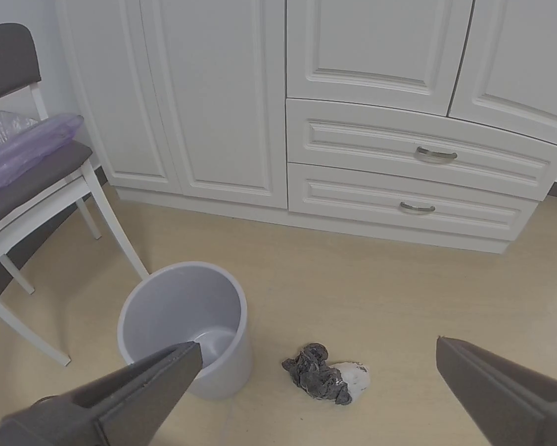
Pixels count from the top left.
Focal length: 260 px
Q: I need the actual distance from the spot at (x=184, y=45) to the spot at (x=212, y=50), not the on-screen one. Measure in cm. Reply in plain English.
A: About 8.5cm apart.
Q: What's the distance to the spot at (x=463, y=423) from the camera position? Measure in cm. Reply in plain English.
A: It's 38.8cm away.
Q: distance from the spot at (x=214, y=332) to the spot at (x=147, y=51)? Measure in cm. Reply in plain English.
A: The distance is about 76.7cm.
Q: How far is the spot at (x=388, y=182) to the spot at (x=463, y=423)? Measure in cm. Reply in plain English.
A: approx 63.9cm
Q: Determine whether the spot at (x=214, y=332) is positioned at a distance of less than 90cm from the camera. (Y/N)
A: Y.
Q: Is the separation between the spot at (x=461, y=34) and the camera under 24cm? (Y/N)
A: N.
Q: At what distance from the camera does the spot at (x=388, y=182) appear? Measure in cm. Reply in plain English.
A: 67.2cm from the camera.
